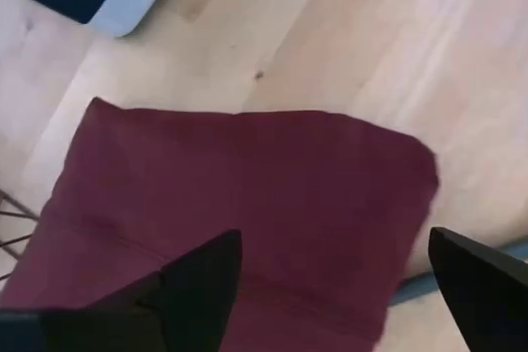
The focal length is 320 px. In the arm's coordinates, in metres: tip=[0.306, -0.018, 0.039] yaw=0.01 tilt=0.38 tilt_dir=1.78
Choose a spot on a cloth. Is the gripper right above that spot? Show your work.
Cloth: at (308, 178)
Where the gripper would land: (332, 227)
Gap right in the picture ≈ -0.011 m
Gap up in the picture ≈ 0.022 m
Picture right, in the arm's axes = (cos(yaw), sin(yaw)) = (cos(0.01), sin(0.01)) = (1.000, 0.010)
Picture up, in the arm's axes = (-sin(yaw), cos(yaw)) = (-0.010, 1.000)
Move = gap right × picture right + gap up × picture up = -0.011 × (1.000, 0.010) + 0.022 × (-0.010, 1.000) = (-0.011, 0.022) m
Target = tip + move = (0.306, -0.018) + (-0.011, 0.022) = (0.295, 0.004) m
Distance to move = √((-0.011)² + 0.022²) = 0.025 m
Lined up (within 0.02 m)? 0.025 ≥ 0.02, so no
